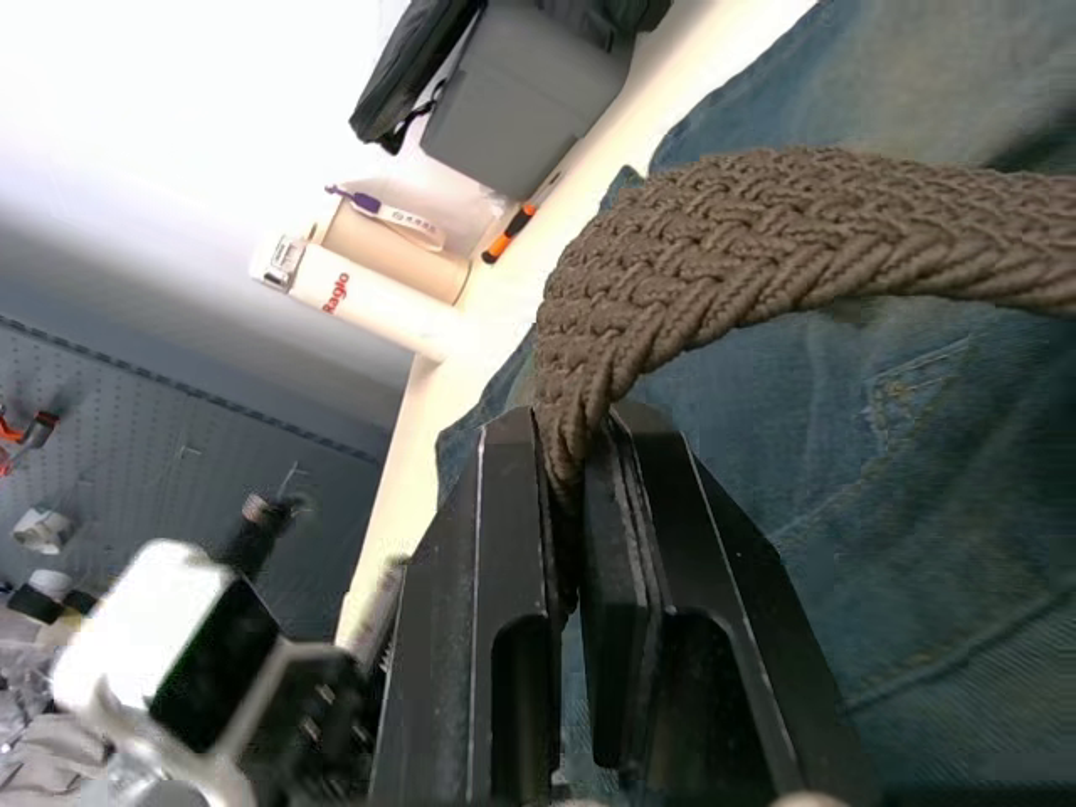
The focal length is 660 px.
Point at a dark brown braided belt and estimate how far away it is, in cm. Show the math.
Location: (807, 226)
Edges: (537, 367), (1049, 176)
Size in the image = √((1049 − 537)² + (367 − 176)²) = 546 px
Actual size ≈ 5.9 cm
Depth = focal length × actual size / size in the image = 660 × 5.9 / 546 = 7.1 cm
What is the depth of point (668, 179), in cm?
8.1
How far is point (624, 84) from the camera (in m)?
0.585
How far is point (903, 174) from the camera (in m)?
0.072
